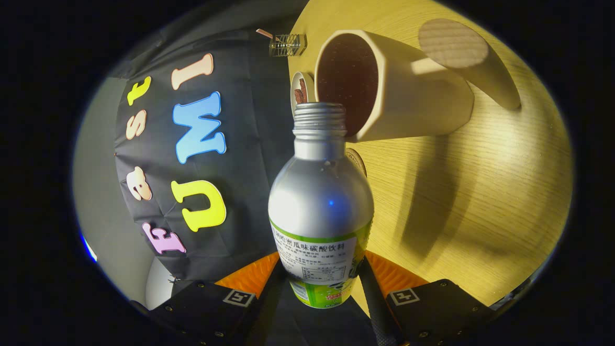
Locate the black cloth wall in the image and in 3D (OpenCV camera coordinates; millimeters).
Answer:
(234,199), at (-359, 143, 778)

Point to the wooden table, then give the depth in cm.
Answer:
(454, 199), 13.1 cm

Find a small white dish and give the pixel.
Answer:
[301,88]

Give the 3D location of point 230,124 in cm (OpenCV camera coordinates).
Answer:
(-36.2, -26.1, 71.9)

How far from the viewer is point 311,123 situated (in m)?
0.08

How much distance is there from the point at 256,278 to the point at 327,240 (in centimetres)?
6.3

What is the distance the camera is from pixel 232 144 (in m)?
0.74

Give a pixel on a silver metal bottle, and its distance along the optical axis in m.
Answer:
[321,199], 0.079 m

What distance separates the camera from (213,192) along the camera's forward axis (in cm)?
75.8

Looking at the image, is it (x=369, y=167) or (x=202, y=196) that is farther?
(x=202, y=196)

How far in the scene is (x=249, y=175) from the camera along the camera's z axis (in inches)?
30.44

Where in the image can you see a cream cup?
[402, 95]

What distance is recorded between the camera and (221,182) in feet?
2.48

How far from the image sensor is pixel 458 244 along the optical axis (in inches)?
4.74

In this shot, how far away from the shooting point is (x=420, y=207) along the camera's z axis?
18.4cm

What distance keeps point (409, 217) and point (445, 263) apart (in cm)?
9.7

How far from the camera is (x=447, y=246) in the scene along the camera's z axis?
0.14m

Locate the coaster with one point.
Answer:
(358, 160)

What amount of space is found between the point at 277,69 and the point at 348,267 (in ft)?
3.01

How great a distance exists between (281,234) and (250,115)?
769 millimetres

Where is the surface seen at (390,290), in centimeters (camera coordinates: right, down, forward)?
(4.7, 7.8, 6.7)

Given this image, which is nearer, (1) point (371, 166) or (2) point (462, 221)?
(2) point (462, 221)
